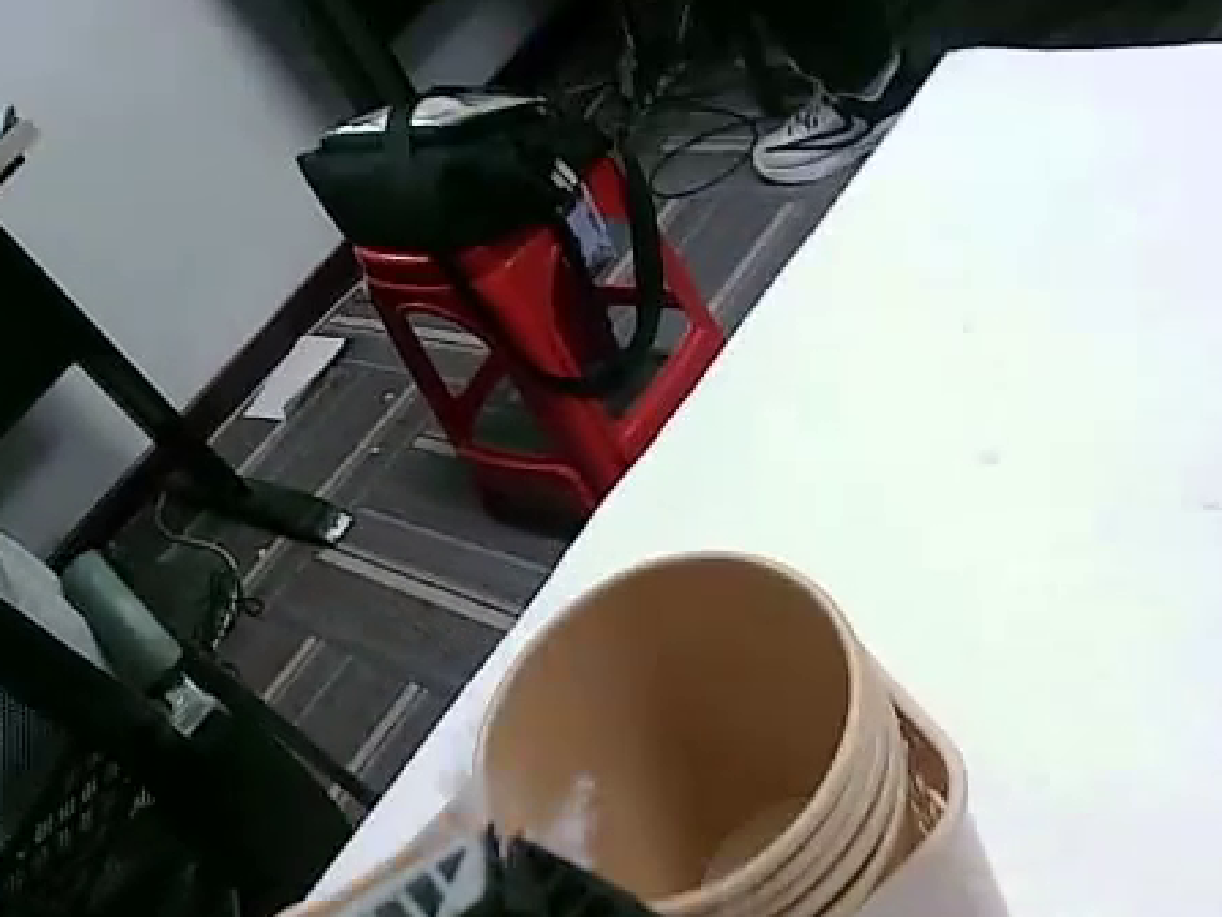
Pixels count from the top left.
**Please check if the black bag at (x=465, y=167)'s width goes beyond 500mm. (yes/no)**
no

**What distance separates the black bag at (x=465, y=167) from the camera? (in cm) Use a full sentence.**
The black bag at (x=465, y=167) is at a depth of 134.6cm.

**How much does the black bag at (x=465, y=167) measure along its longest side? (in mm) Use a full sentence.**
The true length of the black bag at (x=465, y=167), not its pixel size, is 421mm.

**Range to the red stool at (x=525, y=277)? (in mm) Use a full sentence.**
Along the camera's viewing axis, the red stool at (x=525, y=277) is 1430mm out.

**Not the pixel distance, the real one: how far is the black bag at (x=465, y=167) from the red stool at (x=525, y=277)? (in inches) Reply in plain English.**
Straight-line distance, the black bag at (x=465, y=167) to the red stool at (x=525, y=277): 5.5in.

